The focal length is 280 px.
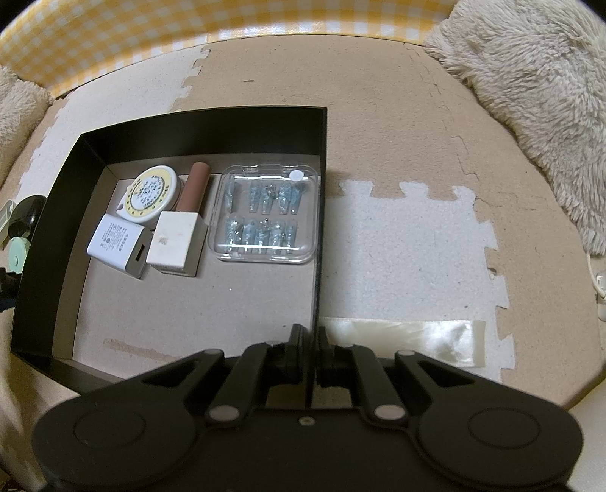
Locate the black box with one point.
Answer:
(322, 159)

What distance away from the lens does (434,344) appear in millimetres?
159

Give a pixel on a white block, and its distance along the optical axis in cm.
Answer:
(174,242), 16.6 cm

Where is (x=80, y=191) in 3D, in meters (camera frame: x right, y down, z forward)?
(-0.184, -0.057, 0.164)

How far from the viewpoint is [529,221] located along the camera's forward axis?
0.197 meters

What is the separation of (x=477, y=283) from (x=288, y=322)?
0.450 feet

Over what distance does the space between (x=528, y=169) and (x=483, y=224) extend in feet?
0.372

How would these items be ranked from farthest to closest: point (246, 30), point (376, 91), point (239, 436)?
1. point (246, 30)
2. point (376, 91)
3. point (239, 436)

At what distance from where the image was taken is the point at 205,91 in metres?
0.255

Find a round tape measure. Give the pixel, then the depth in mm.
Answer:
(153, 195), 182 mm

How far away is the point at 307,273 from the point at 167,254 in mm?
92

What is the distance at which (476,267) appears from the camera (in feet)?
0.602

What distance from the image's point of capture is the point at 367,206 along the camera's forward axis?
0.656ft

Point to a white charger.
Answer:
[119,246]

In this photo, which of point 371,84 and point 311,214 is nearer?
point 311,214

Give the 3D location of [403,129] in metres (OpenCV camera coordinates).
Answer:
(0.087, -0.122, 0.229)

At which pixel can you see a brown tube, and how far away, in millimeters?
(194, 186), 187 millimeters

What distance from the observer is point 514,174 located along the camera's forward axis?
214 millimetres

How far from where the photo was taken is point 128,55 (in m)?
0.291

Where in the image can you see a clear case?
(267, 216)

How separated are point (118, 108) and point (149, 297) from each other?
274 millimetres

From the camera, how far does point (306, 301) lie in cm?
17.5

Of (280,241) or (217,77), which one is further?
(217,77)
